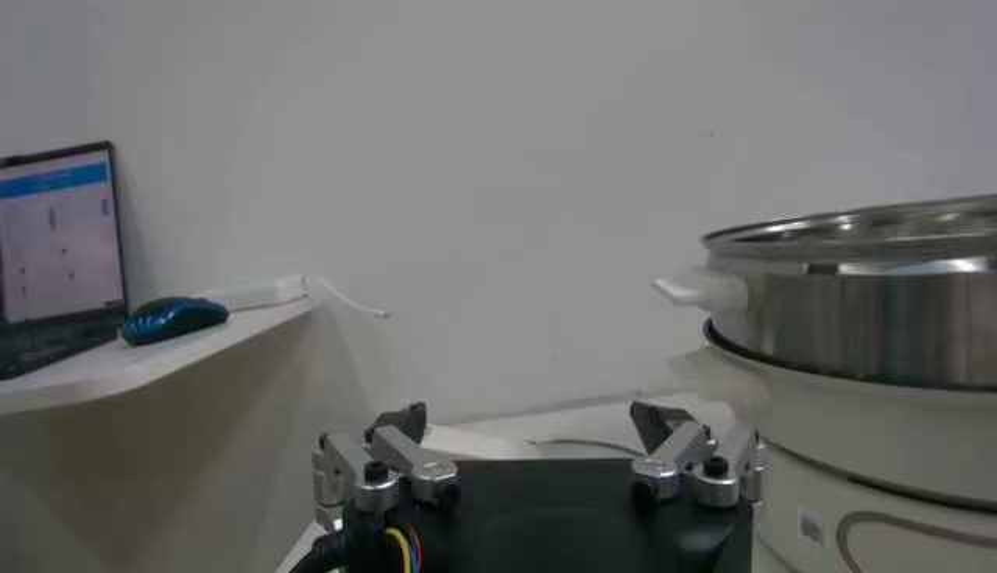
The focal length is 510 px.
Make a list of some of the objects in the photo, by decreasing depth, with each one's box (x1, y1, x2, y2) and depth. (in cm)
- black laptop: [0, 142, 126, 378]; 65.8 cm
- white power strip: [199, 276, 308, 311]; 62.6 cm
- blue computer mouse: [122, 297, 229, 346]; 46.5 cm
- white power strip: [421, 425, 542, 459]; 45.4 cm
- white electric steamer pot: [656, 196, 997, 571]; 25.5 cm
- stainless steel steamer basket: [656, 196, 997, 391]; 23.8 cm

